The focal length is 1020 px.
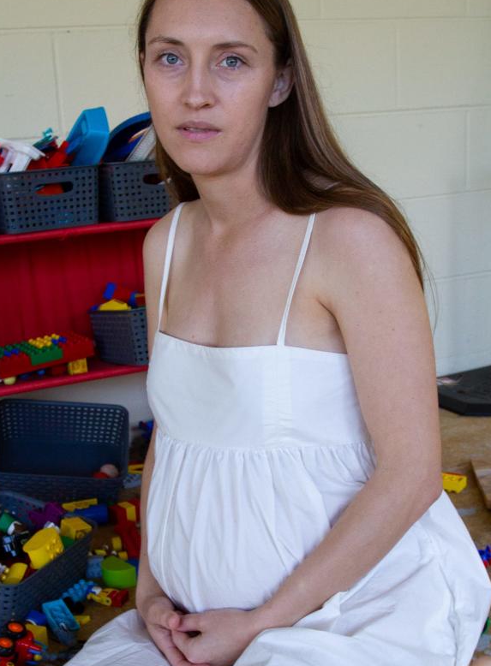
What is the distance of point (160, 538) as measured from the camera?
57.7 inches

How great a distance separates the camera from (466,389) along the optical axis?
3368 mm

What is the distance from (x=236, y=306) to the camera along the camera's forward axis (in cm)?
142

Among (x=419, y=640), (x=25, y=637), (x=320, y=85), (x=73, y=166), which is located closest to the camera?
(x=419, y=640)

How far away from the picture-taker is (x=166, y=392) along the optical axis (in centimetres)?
147

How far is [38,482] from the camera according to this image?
258 centimetres

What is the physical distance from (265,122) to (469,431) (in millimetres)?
1840

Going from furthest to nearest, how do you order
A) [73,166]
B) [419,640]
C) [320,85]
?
1. [320,85]
2. [73,166]
3. [419,640]

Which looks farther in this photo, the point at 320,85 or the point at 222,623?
the point at 320,85

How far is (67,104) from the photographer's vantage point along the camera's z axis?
2.78 metres

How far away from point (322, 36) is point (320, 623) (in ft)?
7.35

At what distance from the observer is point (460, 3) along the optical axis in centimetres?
341

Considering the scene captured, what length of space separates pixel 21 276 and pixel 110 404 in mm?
426

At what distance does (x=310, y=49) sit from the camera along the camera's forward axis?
10.4 feet

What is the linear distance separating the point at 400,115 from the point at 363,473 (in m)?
2.16

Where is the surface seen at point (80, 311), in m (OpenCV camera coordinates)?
(-0.47, -0.06, 2.90)

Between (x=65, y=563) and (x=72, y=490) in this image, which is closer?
(x=65, y=563)

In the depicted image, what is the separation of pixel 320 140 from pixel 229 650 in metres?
0.70

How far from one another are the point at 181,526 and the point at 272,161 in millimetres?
521

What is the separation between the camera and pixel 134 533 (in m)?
2.32

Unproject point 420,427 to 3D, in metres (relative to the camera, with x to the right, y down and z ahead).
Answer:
(0.22, 0.12, 1.32)

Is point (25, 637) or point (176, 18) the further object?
point (25, 637)

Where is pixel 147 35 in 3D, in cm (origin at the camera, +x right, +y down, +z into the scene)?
(-13, -40, 142)
